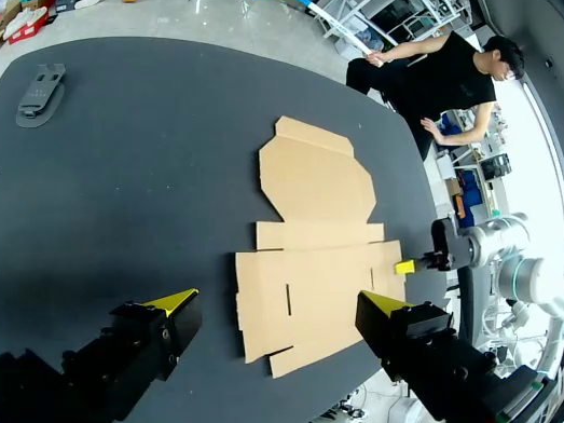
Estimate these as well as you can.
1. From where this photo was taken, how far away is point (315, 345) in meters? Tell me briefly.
Maybe 0.295 m.
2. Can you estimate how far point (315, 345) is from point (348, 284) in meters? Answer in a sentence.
The distance is about 0.118 m.
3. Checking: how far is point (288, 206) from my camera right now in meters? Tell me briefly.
Close to 0.327 m.
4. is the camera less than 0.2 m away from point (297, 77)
No
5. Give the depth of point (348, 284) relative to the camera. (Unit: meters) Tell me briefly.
Looks like 0.358 m.
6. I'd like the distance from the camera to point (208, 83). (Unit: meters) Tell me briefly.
Approximately 0.306 m.
